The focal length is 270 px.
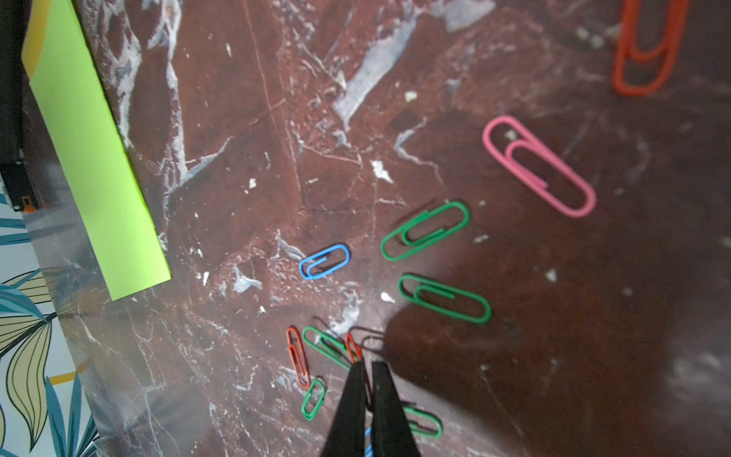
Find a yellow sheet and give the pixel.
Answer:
[37,31]

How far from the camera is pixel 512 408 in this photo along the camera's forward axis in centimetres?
8.1

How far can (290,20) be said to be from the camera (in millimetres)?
91

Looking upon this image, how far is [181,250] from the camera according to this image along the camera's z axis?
175 millimetres

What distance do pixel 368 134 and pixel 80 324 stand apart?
555 millimetres

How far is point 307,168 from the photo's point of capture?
0.335 ft

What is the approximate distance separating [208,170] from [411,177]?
110 millimetres

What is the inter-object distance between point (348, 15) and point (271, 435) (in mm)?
197

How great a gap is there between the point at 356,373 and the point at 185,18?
156 mm

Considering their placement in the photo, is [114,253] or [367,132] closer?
[367,132]

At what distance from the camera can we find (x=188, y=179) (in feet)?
0.50

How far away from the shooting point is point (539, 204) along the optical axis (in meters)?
0.07

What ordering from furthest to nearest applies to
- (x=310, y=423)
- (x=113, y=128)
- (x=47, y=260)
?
(x=47, y=260) → (x=113, y=128) → (x=310, y=423)

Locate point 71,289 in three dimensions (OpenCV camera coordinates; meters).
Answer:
(-0.416, 0.080, 0.393)

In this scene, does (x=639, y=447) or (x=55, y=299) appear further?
(x=55, y=299)

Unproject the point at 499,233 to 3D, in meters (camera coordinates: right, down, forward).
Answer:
(0.035, 0.001, 0.071)

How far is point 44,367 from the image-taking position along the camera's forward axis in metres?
0.56

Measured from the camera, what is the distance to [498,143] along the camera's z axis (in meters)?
0.07
